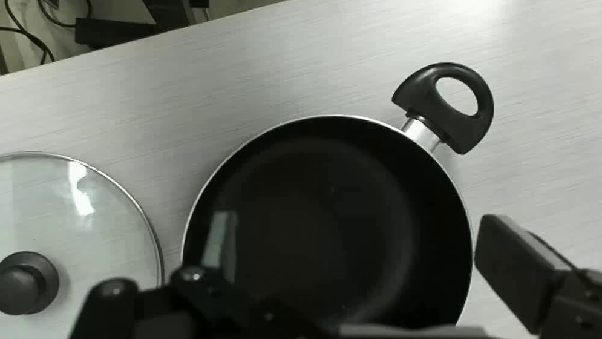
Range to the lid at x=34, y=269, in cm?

39

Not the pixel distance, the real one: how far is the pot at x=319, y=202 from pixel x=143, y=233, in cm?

18

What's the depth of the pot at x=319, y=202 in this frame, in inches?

18

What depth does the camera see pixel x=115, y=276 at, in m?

0.44

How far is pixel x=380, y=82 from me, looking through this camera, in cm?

47

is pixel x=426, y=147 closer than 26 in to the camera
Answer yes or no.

Yes.

